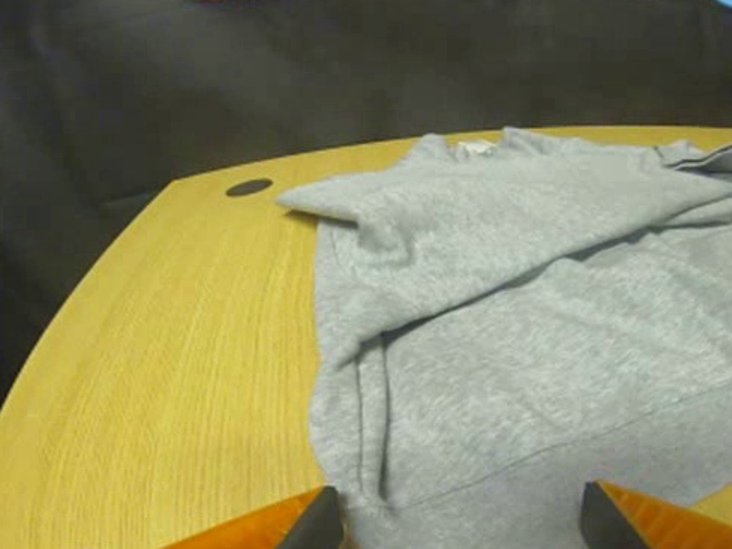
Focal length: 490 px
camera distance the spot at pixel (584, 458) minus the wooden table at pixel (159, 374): -0.10m
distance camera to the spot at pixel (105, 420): 0.22m
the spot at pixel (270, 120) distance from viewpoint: 0.63m
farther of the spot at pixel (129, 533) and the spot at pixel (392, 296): The spot at pixel (392, 296)
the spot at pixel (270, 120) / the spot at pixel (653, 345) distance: 0.58m
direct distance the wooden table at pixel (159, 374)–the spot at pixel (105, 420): 0.04m
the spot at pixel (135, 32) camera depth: 0.50m
